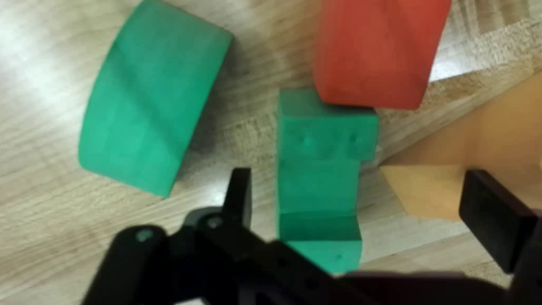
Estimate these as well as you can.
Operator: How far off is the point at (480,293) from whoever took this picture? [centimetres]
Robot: 8.8 centimetres.
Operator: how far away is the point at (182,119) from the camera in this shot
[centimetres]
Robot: 14.0 centimetres.
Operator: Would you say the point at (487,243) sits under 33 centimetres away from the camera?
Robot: Yes.
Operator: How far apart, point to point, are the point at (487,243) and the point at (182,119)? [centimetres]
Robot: 12.0 centimetres.
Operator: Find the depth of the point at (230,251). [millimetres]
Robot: 101 millimetres.
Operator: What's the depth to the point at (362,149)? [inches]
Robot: 5.8 inches.
